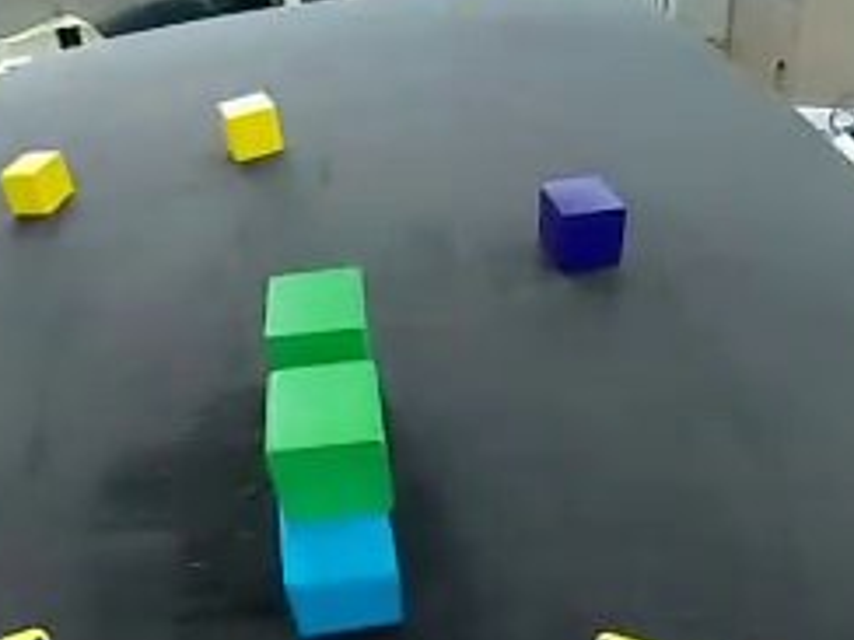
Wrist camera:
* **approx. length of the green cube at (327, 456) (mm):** 41
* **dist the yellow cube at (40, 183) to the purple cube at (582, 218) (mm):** 310
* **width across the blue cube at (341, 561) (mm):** 30
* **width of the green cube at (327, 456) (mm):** 29
